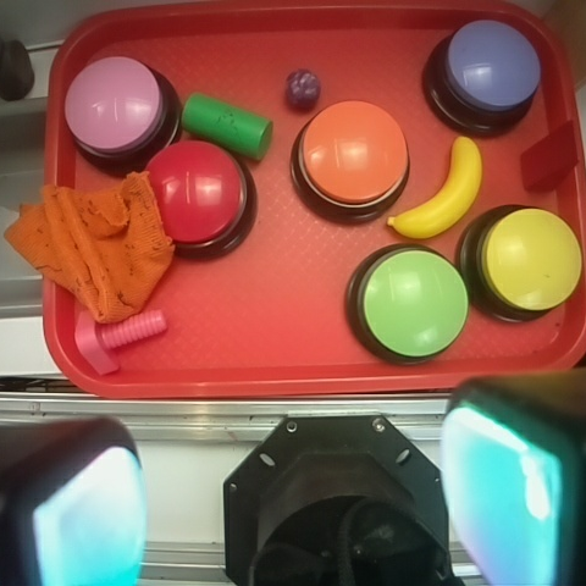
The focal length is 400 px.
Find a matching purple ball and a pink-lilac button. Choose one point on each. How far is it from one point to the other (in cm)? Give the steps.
Matching purple ball: pixel (303, 87), depth ≈ 28.7 cm
Pink-lilac button: pixel (112, 105), depth ≈ 27.6 cm
Difference in the image plane ≈ 13.6 cm
Depth difference = 28.7 − 27.6 = 1.1 cm
Distance = √(difference in the image plane² + depth difference²) = √(13.6² + 1.1²) = 13.6 cm
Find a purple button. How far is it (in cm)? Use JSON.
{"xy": [493, 64], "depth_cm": 28.0}
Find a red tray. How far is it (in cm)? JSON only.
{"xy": [319, 366], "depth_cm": 29.6}
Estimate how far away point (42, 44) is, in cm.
31.7
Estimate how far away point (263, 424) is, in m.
0.292
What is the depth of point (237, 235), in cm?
29.1
